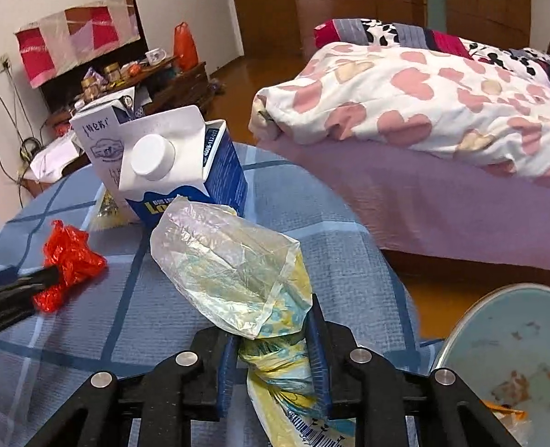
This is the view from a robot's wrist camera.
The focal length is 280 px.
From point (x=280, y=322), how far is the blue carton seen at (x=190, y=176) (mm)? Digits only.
116

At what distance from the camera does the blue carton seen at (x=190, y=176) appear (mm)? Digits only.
175

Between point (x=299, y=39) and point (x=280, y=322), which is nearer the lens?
point (x=280, y=322)

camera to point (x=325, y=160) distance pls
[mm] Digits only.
635

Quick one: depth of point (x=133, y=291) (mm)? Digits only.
210

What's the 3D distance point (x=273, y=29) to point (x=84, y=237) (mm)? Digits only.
3767

